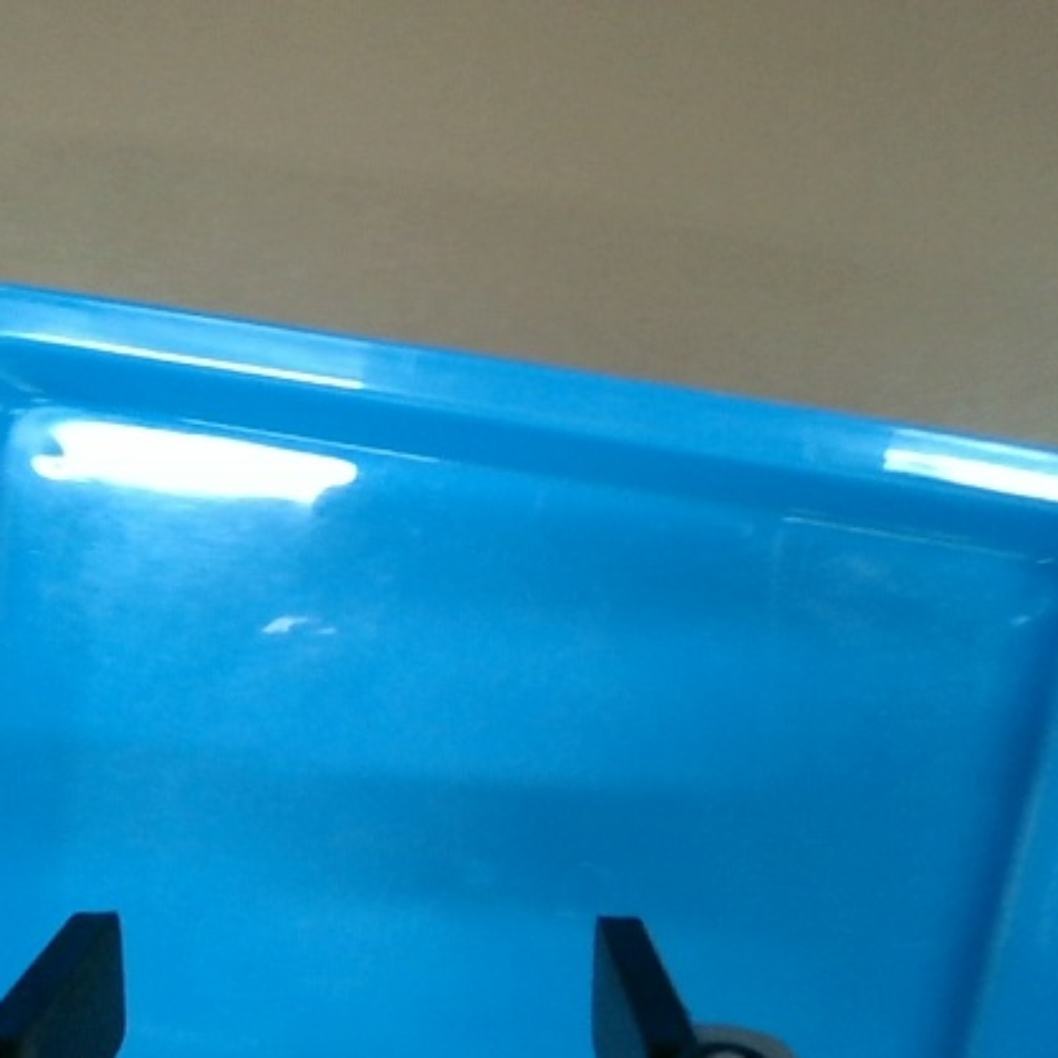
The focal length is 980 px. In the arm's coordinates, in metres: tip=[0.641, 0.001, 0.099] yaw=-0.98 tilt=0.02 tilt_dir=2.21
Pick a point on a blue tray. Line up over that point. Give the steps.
Blue tray: pixel (354, 662)
Where the gripper would land: (389, 810)
Offset right in the image ≈ -0.008 m
Offset up in the image ≈ 0.042 m
Image right, in the arm's axes = (cos(yaw), sin(yaw)) = (cos(-0.98), sin(-0.98)) = (0.557, -0.830)
Image up, in the arm's axes = (-sin(yaw), cos(yaw)) = (0.830, 0.557)
Move = offset right × image right + offset up × image up = -0.008 × (0.557, -0.830) + 0.042 × (0.830, 0.557) = (0.030, 0.030) m
New position = tip + move = (0.641, 0.001) + (0.030, 0.030) = (0.671, 0.031) m
Length of the move = √(0.030² + 0.030²) = 0.042 m
Already lined up (within 0.02 m)? 0.042 ≥ 0.02, so no
